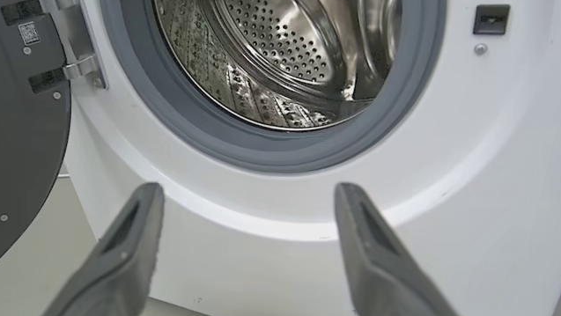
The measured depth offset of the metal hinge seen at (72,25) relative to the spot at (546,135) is 4 inches.
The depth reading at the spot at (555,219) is 16 inches.
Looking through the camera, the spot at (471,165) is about 16 inches away.
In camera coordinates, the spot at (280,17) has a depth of 32 inches.
